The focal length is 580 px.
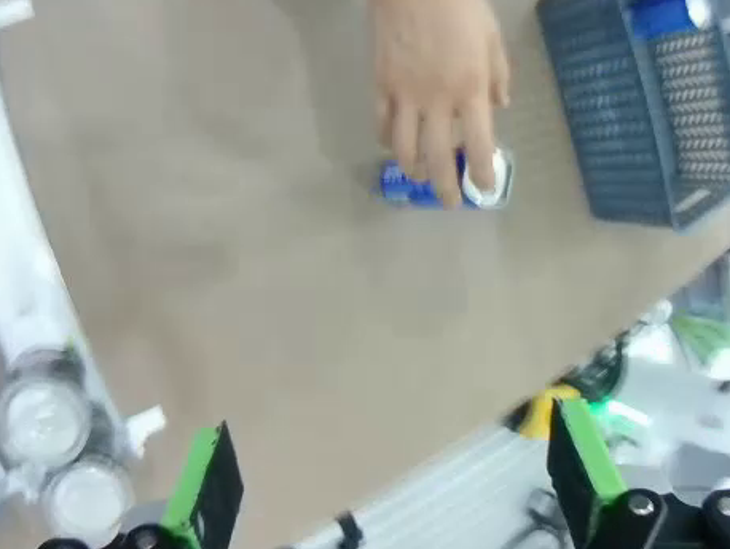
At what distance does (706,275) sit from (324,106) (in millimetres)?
2396

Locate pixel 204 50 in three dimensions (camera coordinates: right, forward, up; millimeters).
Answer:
(-135, 447, 186)

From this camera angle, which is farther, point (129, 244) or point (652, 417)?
point (652, 417)

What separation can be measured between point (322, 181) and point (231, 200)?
8.4 cm

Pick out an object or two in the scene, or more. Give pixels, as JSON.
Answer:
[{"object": "blue can", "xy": [410, 187]}]

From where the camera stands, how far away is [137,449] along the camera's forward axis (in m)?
0.45

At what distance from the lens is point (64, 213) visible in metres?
0.41

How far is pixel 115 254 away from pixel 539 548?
0.82 meters

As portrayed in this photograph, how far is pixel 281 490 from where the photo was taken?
0.52 m

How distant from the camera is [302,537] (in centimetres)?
53.6

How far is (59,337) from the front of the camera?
1.359 feet

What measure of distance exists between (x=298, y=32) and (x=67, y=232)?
0.858 ft

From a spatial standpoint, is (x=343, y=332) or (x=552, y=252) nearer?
(x=343, y=332)

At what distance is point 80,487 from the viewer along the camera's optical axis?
0.991ft

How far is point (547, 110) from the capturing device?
0.61 m

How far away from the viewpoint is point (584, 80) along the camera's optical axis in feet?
1.89

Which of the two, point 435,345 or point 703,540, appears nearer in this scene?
point 703,540

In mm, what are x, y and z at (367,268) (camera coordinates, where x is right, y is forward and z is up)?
(2, 536, 5)
